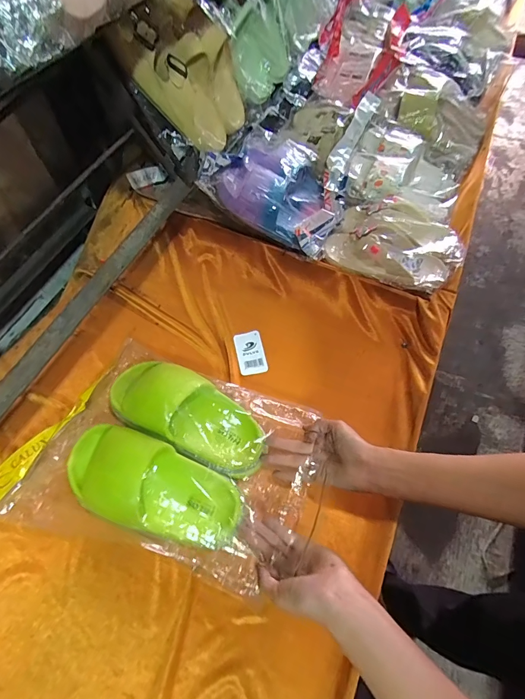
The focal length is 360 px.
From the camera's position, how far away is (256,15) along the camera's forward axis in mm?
676

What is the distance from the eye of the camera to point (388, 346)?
579 mm

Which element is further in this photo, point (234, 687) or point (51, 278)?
point (51, 278)

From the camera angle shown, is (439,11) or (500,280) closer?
(439,11)

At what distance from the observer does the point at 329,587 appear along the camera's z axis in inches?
13.21

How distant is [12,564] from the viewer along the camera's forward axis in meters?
0.439

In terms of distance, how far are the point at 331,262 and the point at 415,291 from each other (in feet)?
0.494

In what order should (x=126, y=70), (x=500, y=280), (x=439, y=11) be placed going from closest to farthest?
(x=126, y=70) < (x=439, y=11) < (x=500, y=280)

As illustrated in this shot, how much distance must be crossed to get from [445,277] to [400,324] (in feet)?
0.393

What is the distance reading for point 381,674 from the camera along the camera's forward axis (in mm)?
289

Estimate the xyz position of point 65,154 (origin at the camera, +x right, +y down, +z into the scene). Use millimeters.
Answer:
(-354, -350, 647)

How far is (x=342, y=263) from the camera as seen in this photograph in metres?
0.638

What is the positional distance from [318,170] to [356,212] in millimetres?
127

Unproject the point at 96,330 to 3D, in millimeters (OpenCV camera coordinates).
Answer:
(-285, -33, 620)

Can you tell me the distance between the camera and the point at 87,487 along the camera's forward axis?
1.435 ft

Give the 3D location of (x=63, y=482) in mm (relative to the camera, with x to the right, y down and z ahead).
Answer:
(-247, 165, 449)

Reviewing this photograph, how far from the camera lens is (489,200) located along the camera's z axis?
69.94 inches

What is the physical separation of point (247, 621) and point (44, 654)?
0.222 meters

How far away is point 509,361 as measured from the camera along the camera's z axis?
134.5cm

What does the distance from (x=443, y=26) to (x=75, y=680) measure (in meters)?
1.521

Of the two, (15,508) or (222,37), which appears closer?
(15,508)

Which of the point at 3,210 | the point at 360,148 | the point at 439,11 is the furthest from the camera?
the point at 439,11

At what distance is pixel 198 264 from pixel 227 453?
0.376m
